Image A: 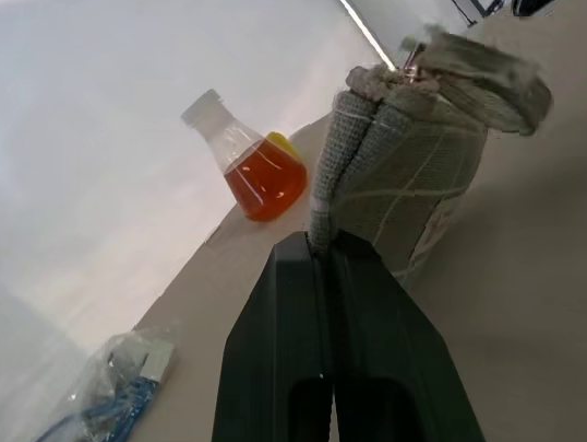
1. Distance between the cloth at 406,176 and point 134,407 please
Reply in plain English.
My estimate is 34.6 cm.
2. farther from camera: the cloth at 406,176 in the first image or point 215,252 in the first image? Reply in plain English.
Farther: point 215,252 in the first image
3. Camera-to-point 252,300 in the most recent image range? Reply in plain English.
Roughly 7.5 cm from the viewpoint.
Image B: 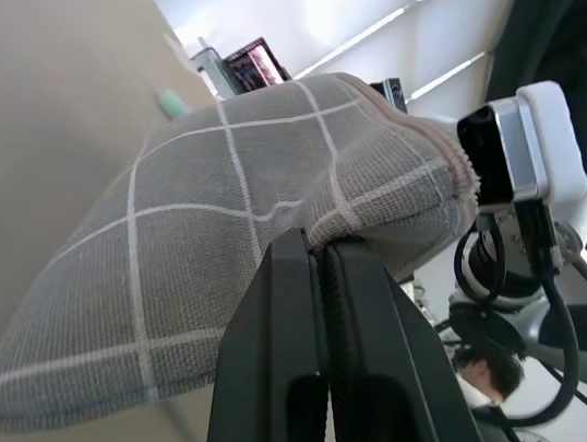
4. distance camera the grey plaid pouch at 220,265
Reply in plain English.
Roughly 11.7 cm.
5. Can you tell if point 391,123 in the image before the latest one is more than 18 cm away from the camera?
no
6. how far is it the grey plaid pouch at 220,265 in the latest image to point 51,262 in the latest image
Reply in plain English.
~4.5 cm
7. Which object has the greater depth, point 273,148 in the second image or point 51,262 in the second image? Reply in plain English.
Probably point 273,148 in the second image.
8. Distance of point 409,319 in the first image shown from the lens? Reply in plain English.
6.9 cm.
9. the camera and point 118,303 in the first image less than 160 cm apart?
yes
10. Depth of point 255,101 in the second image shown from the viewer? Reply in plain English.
18.0 cm, roughly.
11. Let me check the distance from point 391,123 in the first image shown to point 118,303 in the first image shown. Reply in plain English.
approx 72.0 cm
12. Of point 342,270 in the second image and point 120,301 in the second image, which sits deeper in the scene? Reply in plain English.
I'd go with point 120,301 in the second image.
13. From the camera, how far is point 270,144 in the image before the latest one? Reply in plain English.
Roughly 53.7 cm from the viewpoint.
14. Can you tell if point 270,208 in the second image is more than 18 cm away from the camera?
no
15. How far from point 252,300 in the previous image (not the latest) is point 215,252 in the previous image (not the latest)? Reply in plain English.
It's about 53.3 cm.
